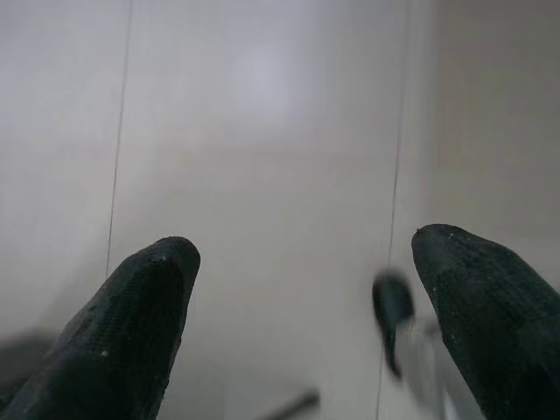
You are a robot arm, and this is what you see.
Query: Which would the camera see as farther away: the spot at [8, 115] or the spot at [494, 304]?
Result: spot at [8, 115]
Query: Which would the camera see as farther away: the spot at [136, 57] or the spot at [492, 360]?
Result: spot at [136, 57]
Query: Which would the camera see as farther away: the spot at [421, 272] or the spot at [17, 93]?
Result: spot at [17, 93]
Query: What's the distance from my viewpoint to the spot at [137, 35] in cm? Digits only.
Result: 78.7
